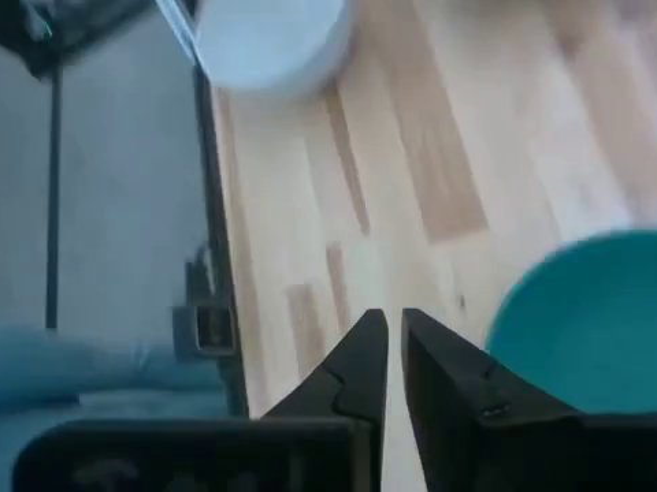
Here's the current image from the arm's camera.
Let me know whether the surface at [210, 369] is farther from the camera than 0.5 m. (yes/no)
no

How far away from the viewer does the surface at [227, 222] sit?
0.439 m or so.

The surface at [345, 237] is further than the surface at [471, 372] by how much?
Something like 0.309 m.

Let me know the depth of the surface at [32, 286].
It's 1.936 m away.

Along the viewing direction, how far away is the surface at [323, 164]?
Approximately 0.404 m.

